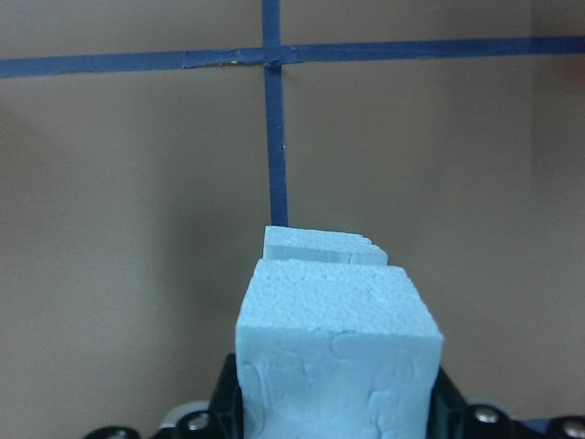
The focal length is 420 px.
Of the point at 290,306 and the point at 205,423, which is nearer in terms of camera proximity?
the point at 205,423

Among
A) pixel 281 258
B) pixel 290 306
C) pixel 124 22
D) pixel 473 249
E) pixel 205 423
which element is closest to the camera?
pixel 205 423

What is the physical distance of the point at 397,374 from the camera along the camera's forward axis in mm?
130

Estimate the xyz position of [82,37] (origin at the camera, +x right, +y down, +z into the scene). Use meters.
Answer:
(-0.118, -0.102, 0.234)

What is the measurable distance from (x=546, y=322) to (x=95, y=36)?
1.040 feet

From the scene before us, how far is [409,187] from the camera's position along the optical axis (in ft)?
0.825

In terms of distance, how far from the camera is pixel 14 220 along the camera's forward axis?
0.245 meters

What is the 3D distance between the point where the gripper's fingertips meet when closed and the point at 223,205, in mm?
123

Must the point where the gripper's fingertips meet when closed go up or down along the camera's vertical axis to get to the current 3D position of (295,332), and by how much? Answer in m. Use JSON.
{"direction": "up", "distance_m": 0.024}

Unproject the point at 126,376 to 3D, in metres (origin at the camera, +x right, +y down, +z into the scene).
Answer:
(-0.103, 0.095, 0.259)

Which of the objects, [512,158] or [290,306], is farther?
[512,158]

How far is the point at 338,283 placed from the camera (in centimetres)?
15.7

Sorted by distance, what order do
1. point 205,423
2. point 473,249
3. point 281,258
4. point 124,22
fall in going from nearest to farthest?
point 205,423 < point 281,258 < point 124,22 < point 473,249

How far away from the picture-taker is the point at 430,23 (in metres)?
0.240

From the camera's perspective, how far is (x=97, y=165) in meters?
0.243

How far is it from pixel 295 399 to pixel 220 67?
0.600 feet

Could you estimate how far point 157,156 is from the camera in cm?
24.4

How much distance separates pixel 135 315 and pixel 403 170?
18.2cm

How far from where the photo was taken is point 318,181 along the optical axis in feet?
0.816

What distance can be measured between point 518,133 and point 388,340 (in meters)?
0.183

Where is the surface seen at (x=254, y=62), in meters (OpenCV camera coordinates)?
(-0.023, -0.089, 0.239)

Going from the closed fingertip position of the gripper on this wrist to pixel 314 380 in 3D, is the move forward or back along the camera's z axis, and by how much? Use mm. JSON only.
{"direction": "back", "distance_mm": 29}

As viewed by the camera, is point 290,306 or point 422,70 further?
point 422,70

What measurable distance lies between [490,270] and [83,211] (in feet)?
0.804

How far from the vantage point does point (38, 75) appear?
236mm

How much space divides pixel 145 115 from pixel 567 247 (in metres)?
0.264

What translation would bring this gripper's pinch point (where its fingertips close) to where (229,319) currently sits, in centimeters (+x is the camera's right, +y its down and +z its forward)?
(-5.2, 0.2, 9.7)
